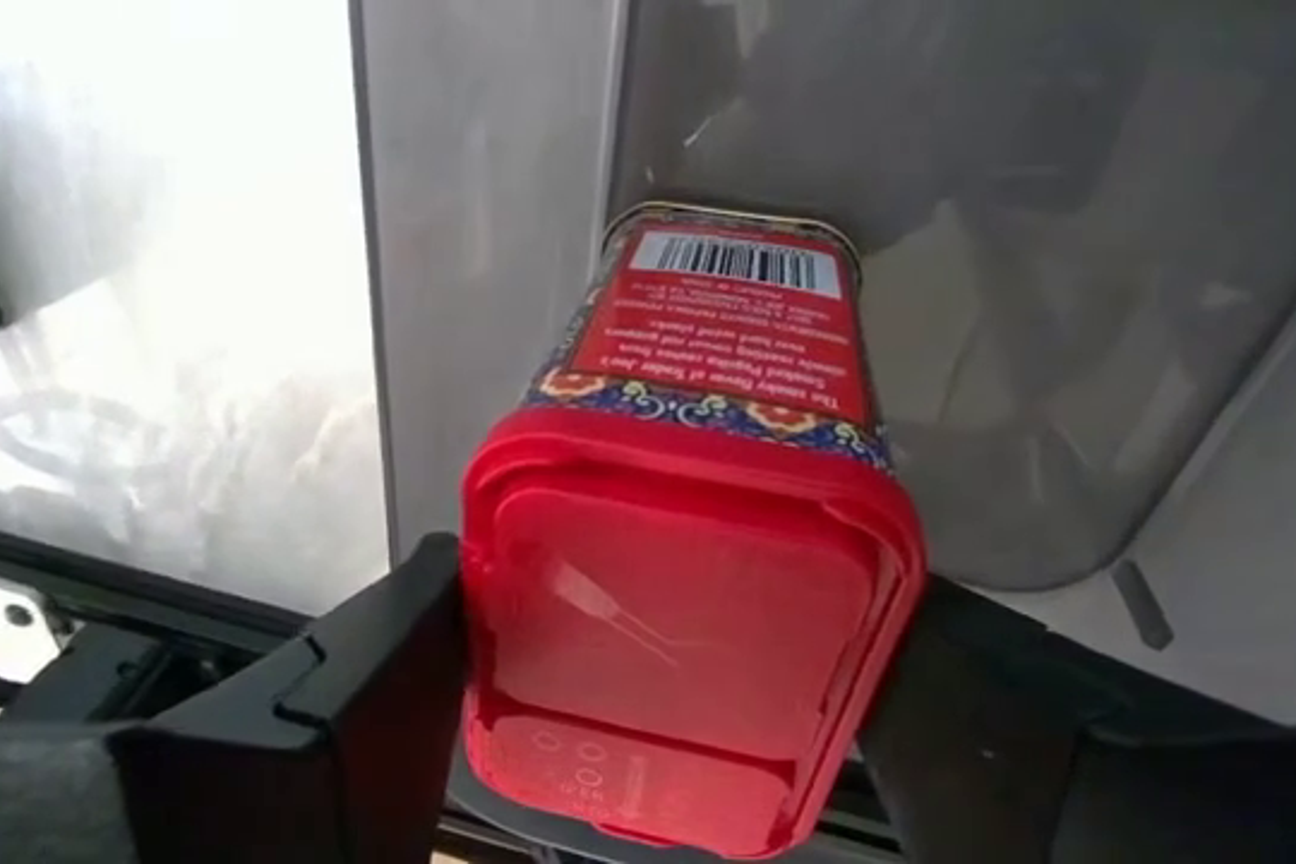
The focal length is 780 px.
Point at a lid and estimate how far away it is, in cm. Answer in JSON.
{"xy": [488, 637], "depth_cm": 8.6}
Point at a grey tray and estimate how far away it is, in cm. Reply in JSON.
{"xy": [1141, 286], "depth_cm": 14.6}
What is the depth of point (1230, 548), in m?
0.175
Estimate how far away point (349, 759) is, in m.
0.061
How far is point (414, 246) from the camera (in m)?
0.176
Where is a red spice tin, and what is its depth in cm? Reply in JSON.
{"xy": [697, 627], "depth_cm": 7.9}
